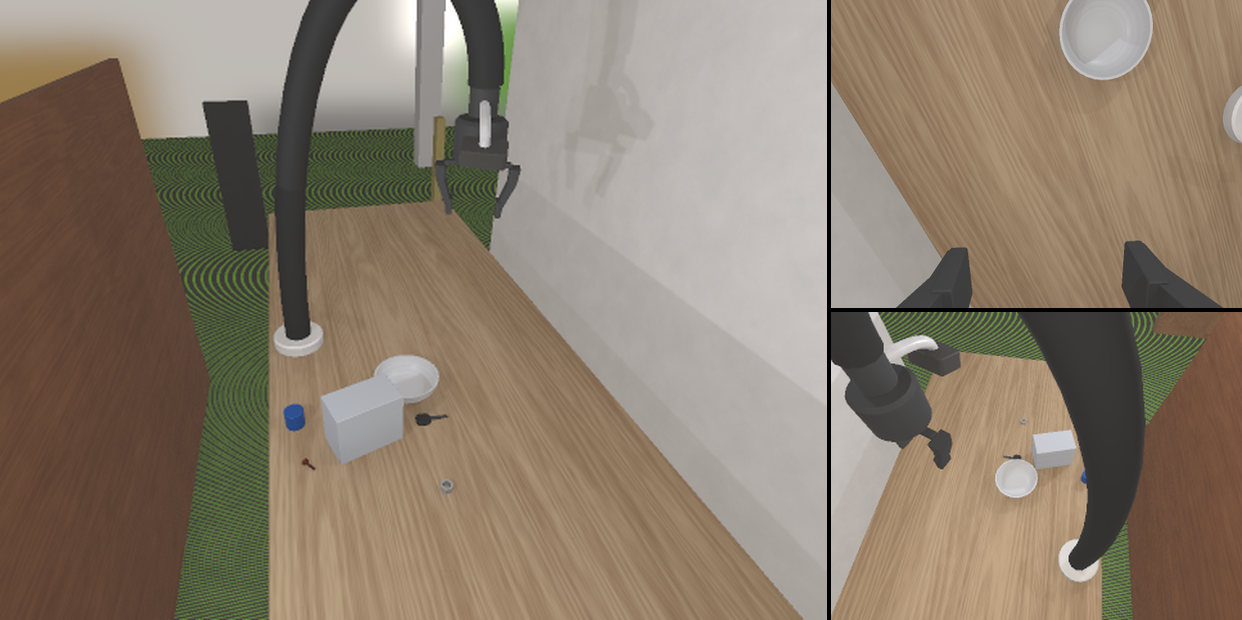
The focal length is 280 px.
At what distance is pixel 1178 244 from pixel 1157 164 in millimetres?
142

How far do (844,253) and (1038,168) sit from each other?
1.241 ft

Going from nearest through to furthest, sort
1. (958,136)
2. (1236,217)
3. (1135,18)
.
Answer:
(1135,18) → (958,136) → (1236,217)

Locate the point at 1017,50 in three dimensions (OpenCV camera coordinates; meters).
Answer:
(-0.023, -0.128, 0.345)

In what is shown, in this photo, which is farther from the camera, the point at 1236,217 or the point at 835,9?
the point at 1236,217

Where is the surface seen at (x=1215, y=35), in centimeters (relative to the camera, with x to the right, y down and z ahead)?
(22.4, -14.8, 34.7)

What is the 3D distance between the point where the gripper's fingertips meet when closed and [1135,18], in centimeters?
31.4

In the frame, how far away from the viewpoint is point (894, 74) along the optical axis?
0.348 metres

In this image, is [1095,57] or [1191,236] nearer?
[1095,57]

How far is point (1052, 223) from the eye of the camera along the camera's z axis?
1.361ft

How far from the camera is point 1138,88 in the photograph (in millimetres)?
362

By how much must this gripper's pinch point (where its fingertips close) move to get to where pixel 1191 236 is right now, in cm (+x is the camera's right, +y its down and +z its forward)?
(23.4, 7.8, 30.8)

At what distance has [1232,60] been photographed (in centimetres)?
35.6

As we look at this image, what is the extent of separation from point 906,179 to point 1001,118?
0.527ft

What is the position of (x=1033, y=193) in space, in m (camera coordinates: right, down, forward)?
(-0.005, 0.056, 0.399)

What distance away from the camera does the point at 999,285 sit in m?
0.443

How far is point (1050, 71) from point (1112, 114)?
101mm

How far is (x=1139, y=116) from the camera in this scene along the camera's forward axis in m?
0.373

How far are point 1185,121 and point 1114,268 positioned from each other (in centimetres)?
24.9

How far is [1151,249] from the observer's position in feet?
1.420

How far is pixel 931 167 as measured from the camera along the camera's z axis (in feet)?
1.260

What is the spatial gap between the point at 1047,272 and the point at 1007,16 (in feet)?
1.221

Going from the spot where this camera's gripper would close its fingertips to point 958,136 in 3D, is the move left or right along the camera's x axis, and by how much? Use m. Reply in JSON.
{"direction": "left", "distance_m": 0.109}

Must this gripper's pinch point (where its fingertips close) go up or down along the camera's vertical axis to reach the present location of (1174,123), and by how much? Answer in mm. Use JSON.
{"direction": "up", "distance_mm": 91}

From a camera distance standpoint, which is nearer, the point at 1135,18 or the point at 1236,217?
the point at 1135,18

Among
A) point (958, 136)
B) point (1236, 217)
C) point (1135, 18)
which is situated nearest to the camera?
point (1135, 18)

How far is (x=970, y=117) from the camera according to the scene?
36.6cm
